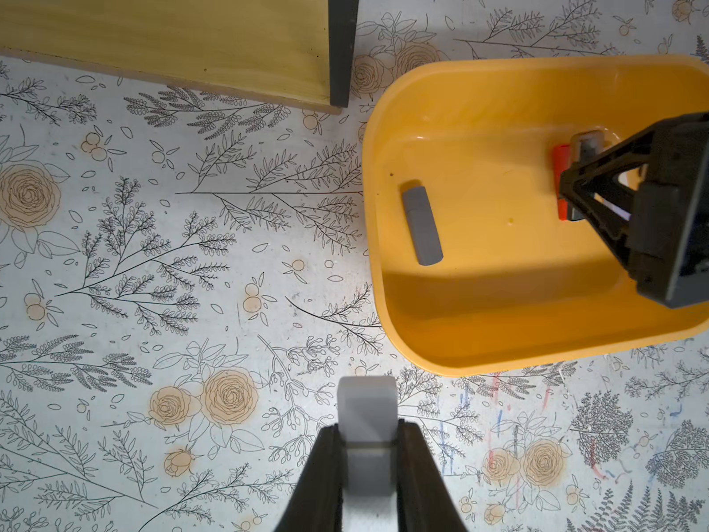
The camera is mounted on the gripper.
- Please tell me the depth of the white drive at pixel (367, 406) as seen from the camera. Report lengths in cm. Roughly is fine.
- 8cm
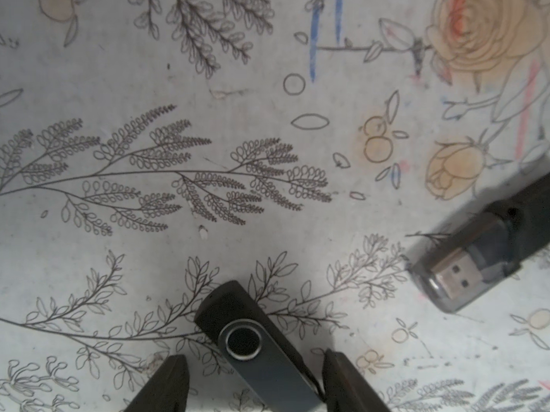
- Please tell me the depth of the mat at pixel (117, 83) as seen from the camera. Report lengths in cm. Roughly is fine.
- 7cm
